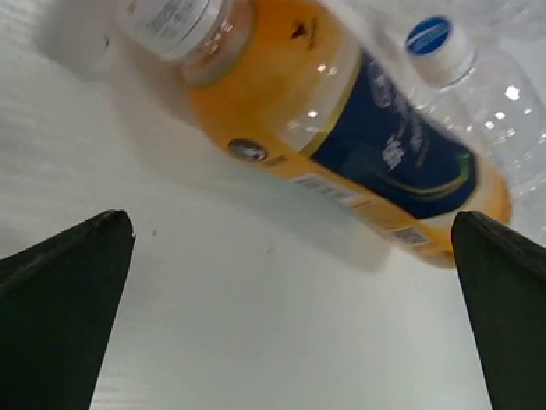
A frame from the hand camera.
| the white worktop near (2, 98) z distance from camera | 16 centimeters. |
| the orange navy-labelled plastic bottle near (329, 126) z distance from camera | 18 centimeters. |
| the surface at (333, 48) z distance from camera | 17 centimeters. |
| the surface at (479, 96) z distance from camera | 28 centimeters. |
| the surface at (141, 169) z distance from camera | 20 centimeters. |
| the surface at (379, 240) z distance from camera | 31 centimeters. |
